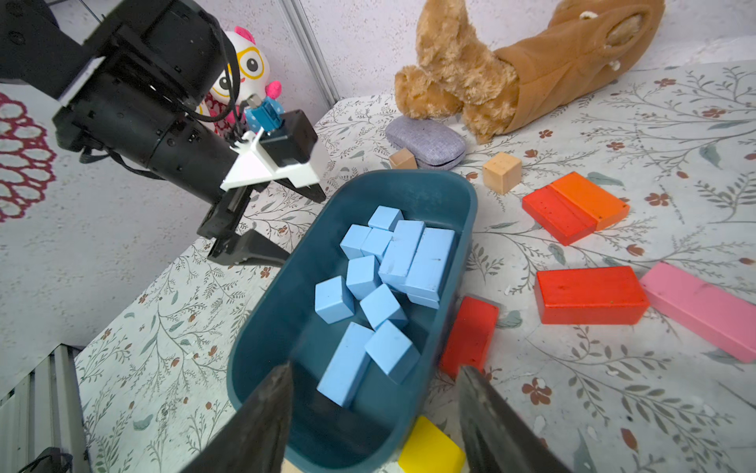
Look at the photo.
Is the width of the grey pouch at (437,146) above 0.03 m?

Yes.

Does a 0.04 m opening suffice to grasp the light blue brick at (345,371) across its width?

Yes.

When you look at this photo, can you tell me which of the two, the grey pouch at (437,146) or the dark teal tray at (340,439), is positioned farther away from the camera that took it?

The farther one is the grey pouch.

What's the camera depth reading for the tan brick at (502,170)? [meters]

That's 0.29 m.

